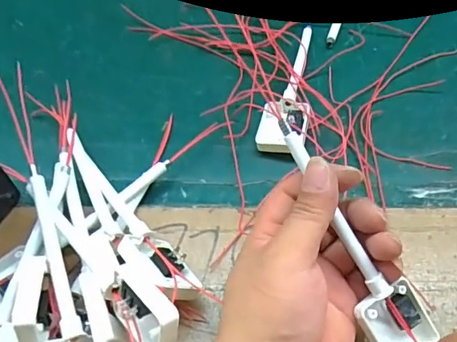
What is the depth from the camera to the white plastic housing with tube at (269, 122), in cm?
41.1
